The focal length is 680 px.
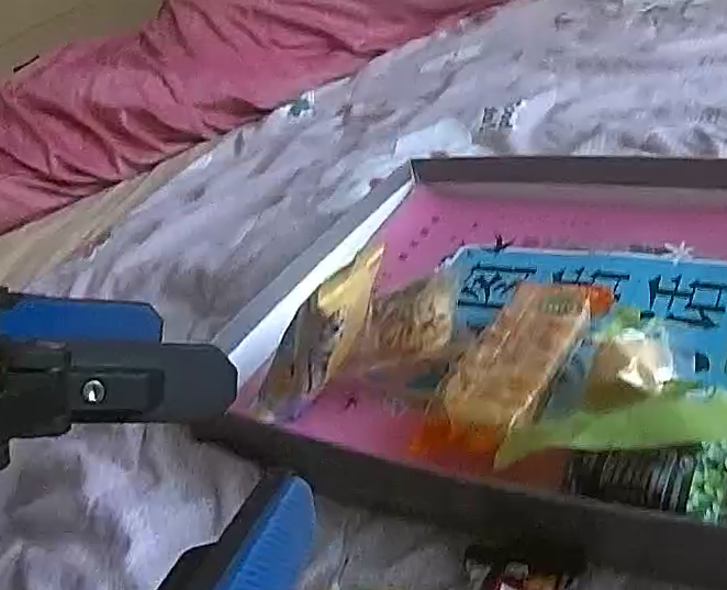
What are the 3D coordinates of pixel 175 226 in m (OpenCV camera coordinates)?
(-0.151, -0.052, 0.520)

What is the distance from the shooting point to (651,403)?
191 mm

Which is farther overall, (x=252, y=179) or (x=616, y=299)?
(x=252, y=179)

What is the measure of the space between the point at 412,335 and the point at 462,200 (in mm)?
169

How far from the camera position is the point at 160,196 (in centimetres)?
62.8

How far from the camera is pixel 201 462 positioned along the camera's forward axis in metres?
0.29

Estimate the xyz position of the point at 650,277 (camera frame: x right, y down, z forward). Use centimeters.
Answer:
(13.5, -0.8, 29.9)

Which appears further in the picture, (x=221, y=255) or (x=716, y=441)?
(x=221, y=255)

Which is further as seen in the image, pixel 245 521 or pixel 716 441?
pixel 716 441

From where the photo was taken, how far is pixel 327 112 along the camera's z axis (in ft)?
2.31

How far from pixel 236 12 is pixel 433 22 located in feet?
0.99

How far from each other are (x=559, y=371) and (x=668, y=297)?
80mm

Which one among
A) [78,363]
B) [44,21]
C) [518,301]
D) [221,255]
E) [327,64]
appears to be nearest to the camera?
[78,363]

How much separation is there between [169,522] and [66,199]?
2.078ft

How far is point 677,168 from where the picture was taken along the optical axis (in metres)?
0.33

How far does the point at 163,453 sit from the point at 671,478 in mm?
220

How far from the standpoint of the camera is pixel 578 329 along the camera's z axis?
10.10 inches

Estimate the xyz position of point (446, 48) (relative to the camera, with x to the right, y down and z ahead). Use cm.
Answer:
(9.3, -30.7, 80.2)

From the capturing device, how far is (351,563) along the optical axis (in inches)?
9.07

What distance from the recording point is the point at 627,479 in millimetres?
184

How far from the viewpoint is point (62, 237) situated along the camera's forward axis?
2.234ft

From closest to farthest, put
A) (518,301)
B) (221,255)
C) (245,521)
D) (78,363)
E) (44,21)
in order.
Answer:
(245,521) < (78,363) < (518,301) < (221,255) < (44,21)

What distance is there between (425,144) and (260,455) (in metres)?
0.32
